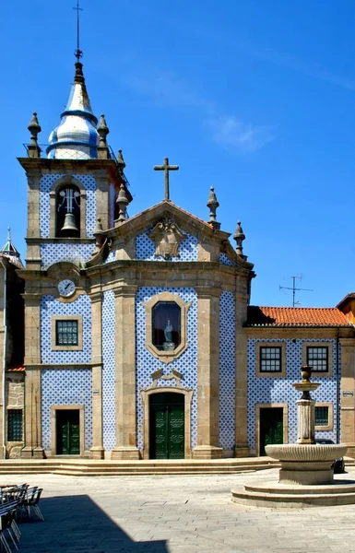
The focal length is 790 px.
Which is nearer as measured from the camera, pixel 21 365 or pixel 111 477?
pixel 111 477

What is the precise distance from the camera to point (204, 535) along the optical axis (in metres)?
13.2

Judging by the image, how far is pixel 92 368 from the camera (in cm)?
2942

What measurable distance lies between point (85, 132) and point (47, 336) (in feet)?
27.6

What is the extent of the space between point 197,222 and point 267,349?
570 centimetres

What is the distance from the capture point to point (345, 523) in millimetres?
14023

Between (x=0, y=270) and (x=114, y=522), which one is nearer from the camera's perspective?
(x=114, y=522)

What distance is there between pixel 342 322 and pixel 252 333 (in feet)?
12.1

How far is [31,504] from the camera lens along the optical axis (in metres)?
15.5

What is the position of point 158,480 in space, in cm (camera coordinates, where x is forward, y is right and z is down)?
(2406, -59, 619)

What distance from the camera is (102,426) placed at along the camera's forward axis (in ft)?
94.7

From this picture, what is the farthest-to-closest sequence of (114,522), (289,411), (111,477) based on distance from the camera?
(289,411), (111,477), (114,522)

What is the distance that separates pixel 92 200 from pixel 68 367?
21.4 feet

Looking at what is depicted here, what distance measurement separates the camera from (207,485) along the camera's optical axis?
22219mm

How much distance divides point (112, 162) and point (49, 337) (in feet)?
23.5

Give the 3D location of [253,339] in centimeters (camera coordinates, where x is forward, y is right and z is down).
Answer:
(3012, 287, 240)

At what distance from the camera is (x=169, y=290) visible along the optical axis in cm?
2870

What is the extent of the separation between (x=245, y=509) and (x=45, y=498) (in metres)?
5.91

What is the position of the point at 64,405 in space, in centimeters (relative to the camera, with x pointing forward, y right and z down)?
(2969, -424, 481)

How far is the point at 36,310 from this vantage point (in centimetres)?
2998

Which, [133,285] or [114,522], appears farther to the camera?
[133,285]

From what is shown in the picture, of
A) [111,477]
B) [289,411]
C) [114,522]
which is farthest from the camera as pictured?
[289,411]

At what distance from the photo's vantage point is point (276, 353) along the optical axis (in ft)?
99.4
